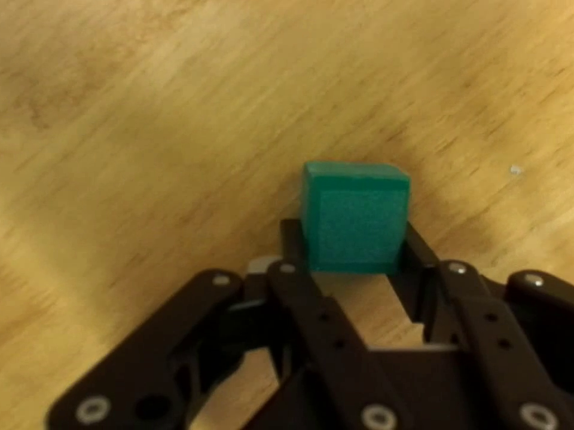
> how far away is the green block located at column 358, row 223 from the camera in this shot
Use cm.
14.6 centimeters or so.
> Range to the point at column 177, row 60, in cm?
Somewhere near 14.9 centimeters.
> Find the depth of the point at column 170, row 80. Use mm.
Close to 151 millimeters.
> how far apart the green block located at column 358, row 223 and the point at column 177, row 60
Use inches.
roughly 3.3 inches
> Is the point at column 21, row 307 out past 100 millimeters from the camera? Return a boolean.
True
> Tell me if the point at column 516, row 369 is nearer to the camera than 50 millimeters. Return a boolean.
False
